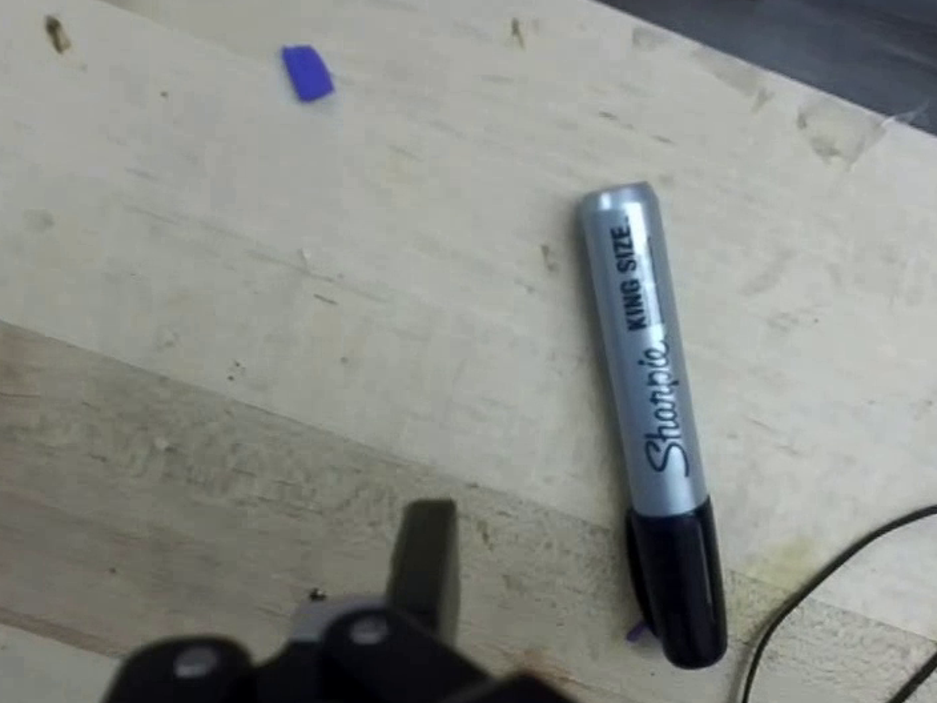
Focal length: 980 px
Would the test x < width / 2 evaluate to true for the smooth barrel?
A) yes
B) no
B
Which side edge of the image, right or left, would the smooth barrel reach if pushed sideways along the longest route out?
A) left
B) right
A
